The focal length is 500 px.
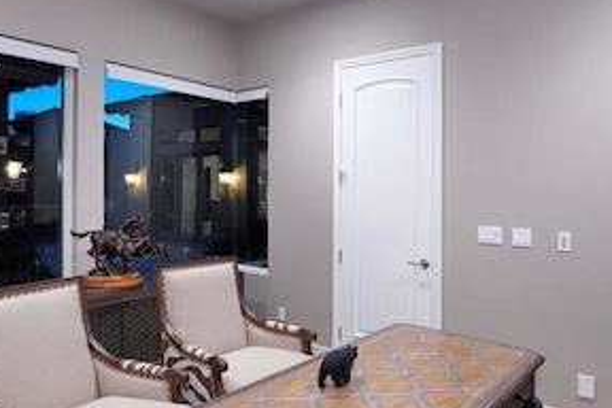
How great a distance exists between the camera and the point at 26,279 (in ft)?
11.6

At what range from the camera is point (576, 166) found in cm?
296

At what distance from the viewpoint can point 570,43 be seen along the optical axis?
296cm

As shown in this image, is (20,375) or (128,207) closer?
(20,375)

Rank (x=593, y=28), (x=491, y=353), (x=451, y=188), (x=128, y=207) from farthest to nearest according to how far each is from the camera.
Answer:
(x=128, y=207) > (x=451, y=188) > (x=593, y=28) > (x=491, y=353)

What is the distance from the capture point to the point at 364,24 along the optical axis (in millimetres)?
3884

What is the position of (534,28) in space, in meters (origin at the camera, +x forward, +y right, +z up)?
(3.09, 1.45, 1.11)

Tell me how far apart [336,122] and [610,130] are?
6.46ft

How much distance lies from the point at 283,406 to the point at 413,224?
7.47 feet

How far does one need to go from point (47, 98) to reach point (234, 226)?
1963 millimetres

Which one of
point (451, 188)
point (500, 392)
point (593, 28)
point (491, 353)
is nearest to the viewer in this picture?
point (500, 392)

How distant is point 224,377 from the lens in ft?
8.54

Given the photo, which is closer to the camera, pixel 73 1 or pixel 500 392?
pixel 500 392

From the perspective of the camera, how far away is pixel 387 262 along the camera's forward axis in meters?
3.82

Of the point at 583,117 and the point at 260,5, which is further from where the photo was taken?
the point at 260,5

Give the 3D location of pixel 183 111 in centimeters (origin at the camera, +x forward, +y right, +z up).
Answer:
(453, -108, 83)

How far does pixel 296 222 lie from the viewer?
4.39 m

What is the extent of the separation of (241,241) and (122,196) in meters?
1.26

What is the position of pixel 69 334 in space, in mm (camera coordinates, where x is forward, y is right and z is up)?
(2282, -1034, -571)

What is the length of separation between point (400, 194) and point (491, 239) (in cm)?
75

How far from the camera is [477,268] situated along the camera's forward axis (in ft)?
11.0

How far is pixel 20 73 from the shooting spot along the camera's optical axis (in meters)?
3.45

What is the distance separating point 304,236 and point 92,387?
90.5 inches
